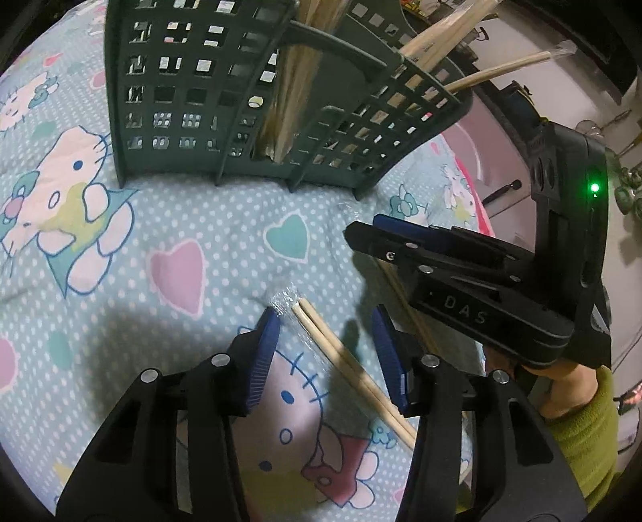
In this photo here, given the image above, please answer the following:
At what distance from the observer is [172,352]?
0.082 meters

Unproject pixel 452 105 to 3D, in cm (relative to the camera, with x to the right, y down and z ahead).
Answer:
(7.4, -8.4, 10.6)

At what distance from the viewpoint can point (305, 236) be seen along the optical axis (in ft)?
0.464

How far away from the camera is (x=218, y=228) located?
115mm

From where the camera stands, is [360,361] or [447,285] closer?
[447,285]

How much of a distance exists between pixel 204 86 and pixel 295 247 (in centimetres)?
9.3

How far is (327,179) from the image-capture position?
16.2 cm

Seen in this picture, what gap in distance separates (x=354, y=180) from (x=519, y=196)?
0.440m

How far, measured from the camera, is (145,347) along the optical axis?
0.077m

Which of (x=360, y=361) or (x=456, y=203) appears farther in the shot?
(x=456, y=203)

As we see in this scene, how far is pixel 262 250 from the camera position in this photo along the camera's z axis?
123mm

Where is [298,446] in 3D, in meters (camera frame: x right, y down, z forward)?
(-0.010, 0.090, 0.091)

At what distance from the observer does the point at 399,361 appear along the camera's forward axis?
3.05 inches

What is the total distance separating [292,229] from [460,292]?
9.3cm

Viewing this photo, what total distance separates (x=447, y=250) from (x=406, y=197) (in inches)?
3.31

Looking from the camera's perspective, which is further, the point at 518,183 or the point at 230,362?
the point at 518,183

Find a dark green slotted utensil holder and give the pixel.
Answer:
(257, 100)

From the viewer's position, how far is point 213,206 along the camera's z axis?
0.118 metres
